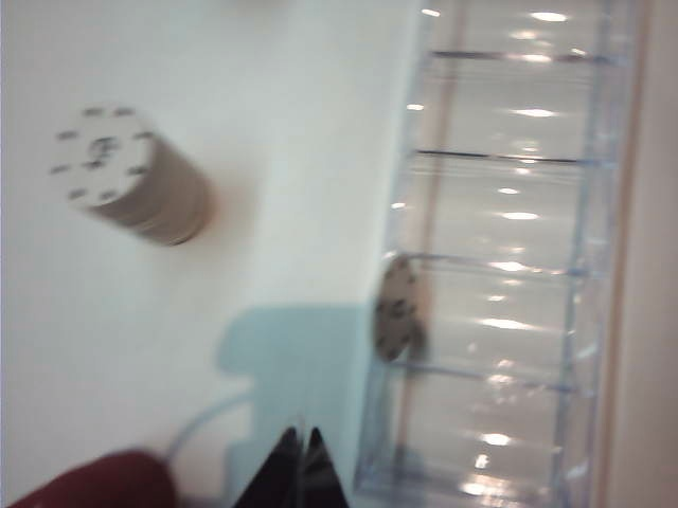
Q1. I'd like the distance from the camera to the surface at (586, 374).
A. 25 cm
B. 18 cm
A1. B

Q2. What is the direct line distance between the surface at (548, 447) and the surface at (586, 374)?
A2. 3 cm

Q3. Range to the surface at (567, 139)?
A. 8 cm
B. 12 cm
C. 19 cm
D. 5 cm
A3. C

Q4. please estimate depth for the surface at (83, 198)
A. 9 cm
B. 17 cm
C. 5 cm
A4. B

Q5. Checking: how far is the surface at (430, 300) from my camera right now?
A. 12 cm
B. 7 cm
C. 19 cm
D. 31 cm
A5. C

